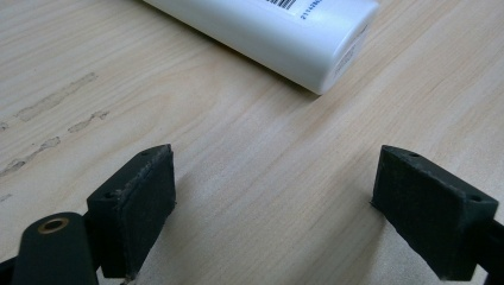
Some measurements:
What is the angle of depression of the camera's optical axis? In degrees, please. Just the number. 63
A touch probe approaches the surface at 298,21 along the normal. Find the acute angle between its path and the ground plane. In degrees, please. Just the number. 58
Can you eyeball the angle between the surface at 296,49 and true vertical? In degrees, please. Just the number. 25
